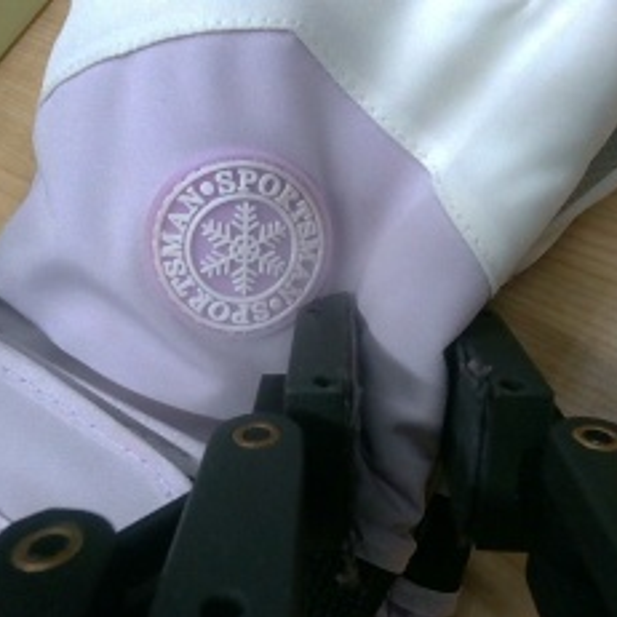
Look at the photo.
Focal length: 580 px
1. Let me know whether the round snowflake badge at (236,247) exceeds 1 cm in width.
Yep.
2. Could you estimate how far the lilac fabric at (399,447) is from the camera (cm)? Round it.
9 cm.
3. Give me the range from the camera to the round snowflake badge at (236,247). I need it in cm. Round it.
9 cm.
